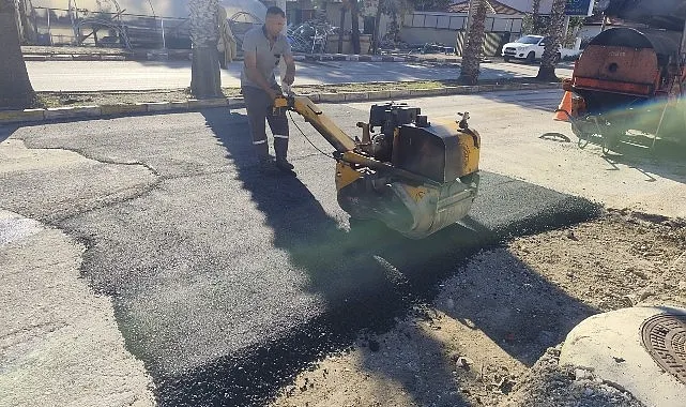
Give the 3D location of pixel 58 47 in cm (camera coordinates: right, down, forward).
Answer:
(-1031, -564, 1853)

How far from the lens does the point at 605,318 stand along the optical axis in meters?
2.89

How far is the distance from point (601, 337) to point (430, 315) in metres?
1.12

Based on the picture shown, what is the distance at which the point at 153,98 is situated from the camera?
994 centimetres

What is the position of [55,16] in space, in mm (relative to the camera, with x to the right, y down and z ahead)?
(-11029, -7154, 19594)

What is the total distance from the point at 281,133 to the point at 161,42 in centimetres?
1680

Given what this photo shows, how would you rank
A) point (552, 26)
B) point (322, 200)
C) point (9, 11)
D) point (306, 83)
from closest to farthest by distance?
point (322, 200) < point (9, 11) < point (306, 83) < point (552, 26)

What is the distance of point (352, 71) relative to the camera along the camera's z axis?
18.0 metres

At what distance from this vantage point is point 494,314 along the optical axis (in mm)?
3559

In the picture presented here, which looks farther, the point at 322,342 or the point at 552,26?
the point at 552,26

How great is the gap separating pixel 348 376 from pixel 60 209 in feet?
10.8

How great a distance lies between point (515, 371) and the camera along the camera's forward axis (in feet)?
9.82

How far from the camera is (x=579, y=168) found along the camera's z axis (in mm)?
7309

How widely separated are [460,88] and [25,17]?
52.4 feet

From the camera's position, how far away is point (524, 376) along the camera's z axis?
281 cm

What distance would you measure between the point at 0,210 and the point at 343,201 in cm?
305

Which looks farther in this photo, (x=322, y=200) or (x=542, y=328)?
(x=322, y=200)

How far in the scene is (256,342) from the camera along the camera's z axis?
3035 mm

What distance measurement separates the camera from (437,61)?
78.5 ft

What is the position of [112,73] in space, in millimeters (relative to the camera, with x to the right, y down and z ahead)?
(-6119, -3458, 13602)

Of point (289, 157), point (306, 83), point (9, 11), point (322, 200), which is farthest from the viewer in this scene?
point (306, 83)

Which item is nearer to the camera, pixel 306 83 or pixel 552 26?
pixel 306 83

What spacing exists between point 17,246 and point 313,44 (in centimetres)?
2127
